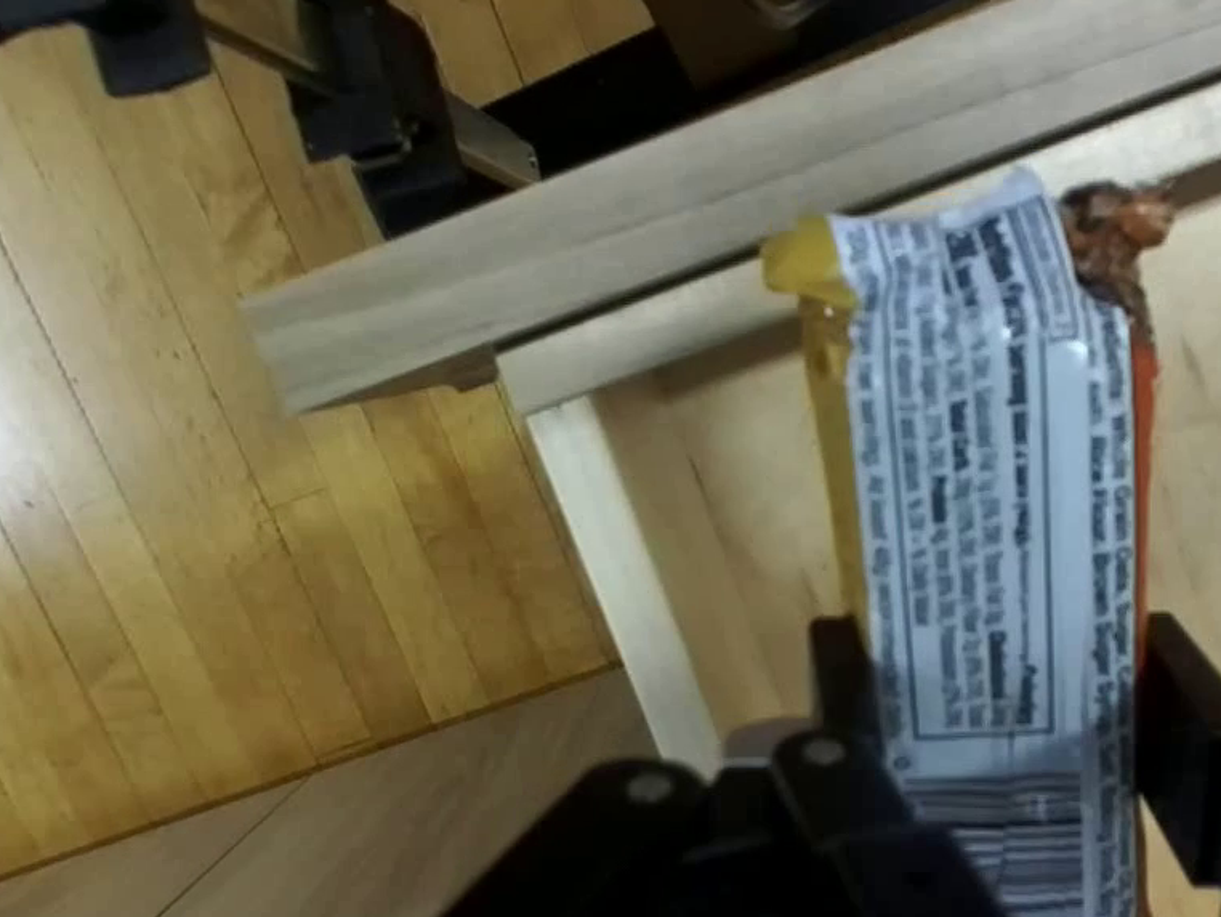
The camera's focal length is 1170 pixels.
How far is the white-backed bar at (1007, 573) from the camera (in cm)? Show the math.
True size ≈ 3.6 cm
Opposite edges: (853, 612), (1141, 540)
Size in pixels = √((1141 − 853)² + (612 − 540)²) = 297 px
Distance = focal length × true size ÷ size in pixels = 1170 × 3.6 ÷ 297 = 14.2 cm
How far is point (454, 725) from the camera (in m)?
1.060
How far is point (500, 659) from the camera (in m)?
1.047
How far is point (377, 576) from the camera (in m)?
1.036
